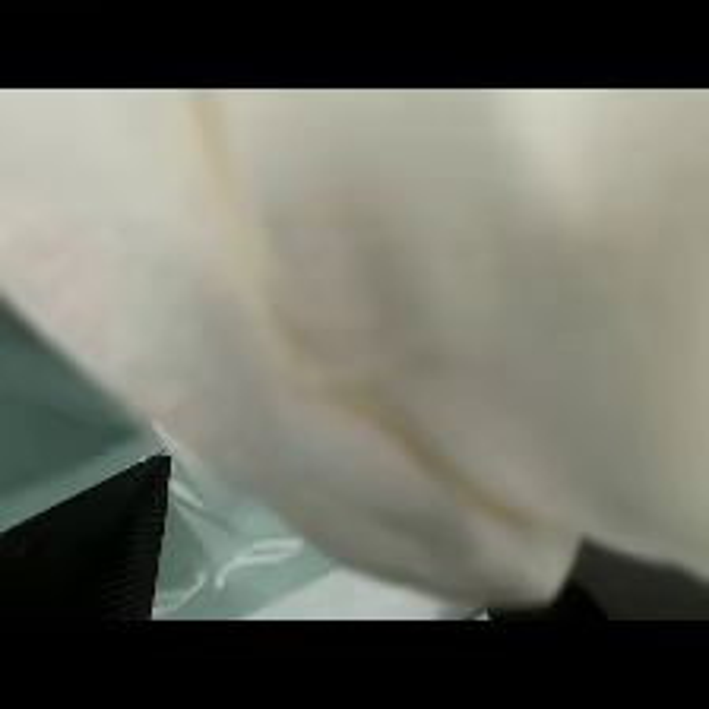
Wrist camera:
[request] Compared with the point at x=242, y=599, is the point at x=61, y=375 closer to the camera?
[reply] Yep.
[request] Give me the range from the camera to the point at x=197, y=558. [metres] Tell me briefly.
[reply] Estimated at 0.205 metres.
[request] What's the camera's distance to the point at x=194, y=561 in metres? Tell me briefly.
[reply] Close to 0.204 metres.
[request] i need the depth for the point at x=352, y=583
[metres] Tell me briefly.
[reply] It's 0.247 metres away.
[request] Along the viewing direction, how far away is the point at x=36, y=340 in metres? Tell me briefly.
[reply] About 0.155 metres.
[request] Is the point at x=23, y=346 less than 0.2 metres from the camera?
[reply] Yep.
